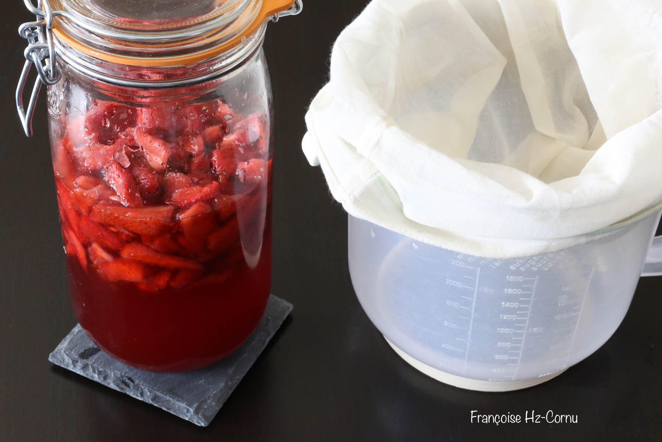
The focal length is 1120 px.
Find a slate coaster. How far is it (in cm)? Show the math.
Position in the image: (173, 386)
Edges: (50, 360), (251, 364)
Size in pixels = sqrt((251 - 50)^2 + (364 - 360)^2) = 201 px
True size: about 11.3 cm
Distance = focal length * true size / size in pixels = 1120 * 11.3 / 201 = 63.0 cm
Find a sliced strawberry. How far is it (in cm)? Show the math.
Position in the image: (135, 218)
Edges: (90, 214), (174, 223)
Size in pixels = sqrt((174 - 90)^2 + (223 - 214)^2) = 84 px
True size: about 4.2 cm
Distance = focal length * true size / size in pixels = 1120 * 4.2 / 84 = 56.0 cm
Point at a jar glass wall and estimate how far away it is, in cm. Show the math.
Position in the image: (167, 213)
Edges: (159, 88), (172, 369)
Size in pixels = sqrt((172 - 159)^2 + (369 - 88)^2) = 281 px
True size: about 14.3 cm
Distance = focal length * true size / size in pixels = 1120 * 14.3 / 281 = 57.0 cm
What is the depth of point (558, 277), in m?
0.561
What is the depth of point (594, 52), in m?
0.636
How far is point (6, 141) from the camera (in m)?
0.767
